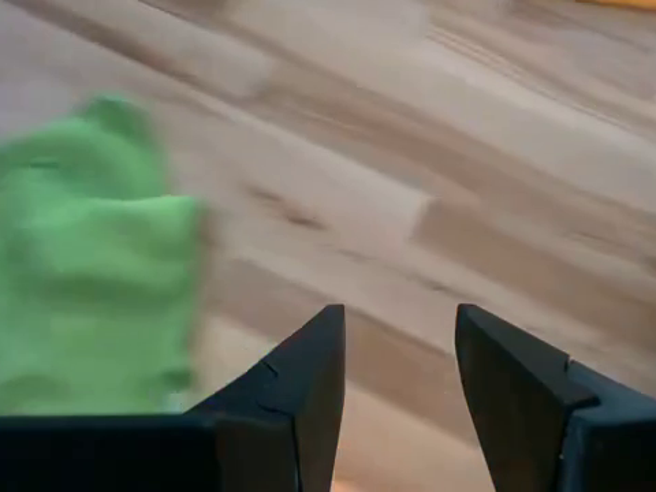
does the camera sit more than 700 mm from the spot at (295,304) Nope
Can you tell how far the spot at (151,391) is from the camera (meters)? ~0.292 m
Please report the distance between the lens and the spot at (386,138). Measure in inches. ~12.2 in
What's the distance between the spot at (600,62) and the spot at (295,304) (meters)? ~0.273 m
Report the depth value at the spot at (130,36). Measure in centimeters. ~35.3 cm
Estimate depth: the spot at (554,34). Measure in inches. ~12.0 in
